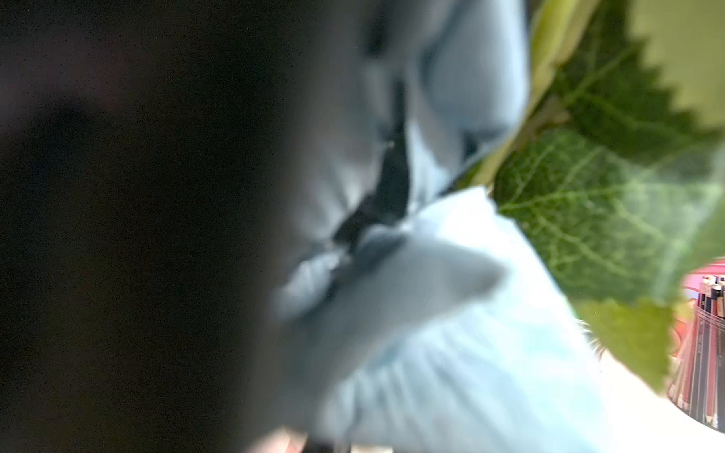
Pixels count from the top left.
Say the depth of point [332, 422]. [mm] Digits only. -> 76
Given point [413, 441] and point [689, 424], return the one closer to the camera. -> point [413, 441]
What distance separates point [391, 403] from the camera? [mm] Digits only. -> 78
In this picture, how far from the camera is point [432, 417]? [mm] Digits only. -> 79
